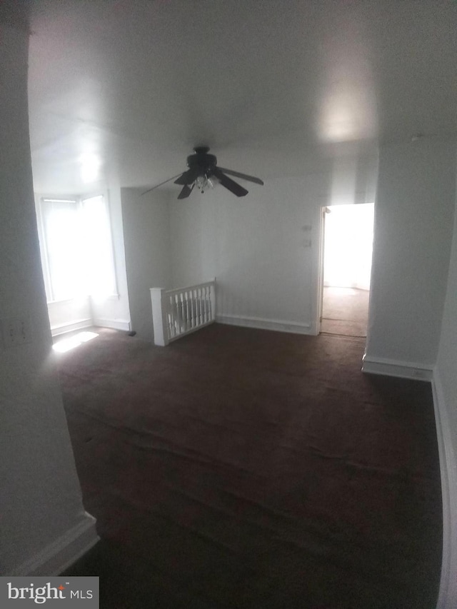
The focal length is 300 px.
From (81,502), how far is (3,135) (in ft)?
5.46

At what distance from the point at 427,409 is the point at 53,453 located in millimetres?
2881

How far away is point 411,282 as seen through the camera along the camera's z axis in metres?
3.07

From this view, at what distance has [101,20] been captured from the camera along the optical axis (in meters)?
1.21

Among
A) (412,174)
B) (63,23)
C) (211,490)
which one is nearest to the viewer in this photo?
(63,23)

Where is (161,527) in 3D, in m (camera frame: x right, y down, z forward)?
(-0.36, 1.21, 1.65)

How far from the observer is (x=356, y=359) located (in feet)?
12.5

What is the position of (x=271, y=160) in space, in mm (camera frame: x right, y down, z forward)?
(505, -1679, 3557)

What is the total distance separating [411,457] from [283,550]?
1.18 meters

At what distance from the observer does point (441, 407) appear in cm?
242

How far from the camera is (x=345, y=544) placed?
153cm

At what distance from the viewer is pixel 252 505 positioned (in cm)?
177

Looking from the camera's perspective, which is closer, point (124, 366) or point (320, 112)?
point (320, 112)

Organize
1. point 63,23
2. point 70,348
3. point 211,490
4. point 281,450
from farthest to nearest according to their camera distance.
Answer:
point 70,348, point 281,450, point 211,490, point 63,23

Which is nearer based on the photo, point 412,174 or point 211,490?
point 211,490

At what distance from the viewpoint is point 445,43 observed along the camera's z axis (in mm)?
1385

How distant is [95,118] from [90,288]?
4.20 m

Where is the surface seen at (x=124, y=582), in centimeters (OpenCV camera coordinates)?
(-47, 125, 137)

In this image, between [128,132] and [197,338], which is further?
[197,338]

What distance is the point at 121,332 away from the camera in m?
5.43

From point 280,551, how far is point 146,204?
524 centimetres

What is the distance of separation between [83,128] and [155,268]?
3440mm

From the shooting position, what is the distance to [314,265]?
4.66m
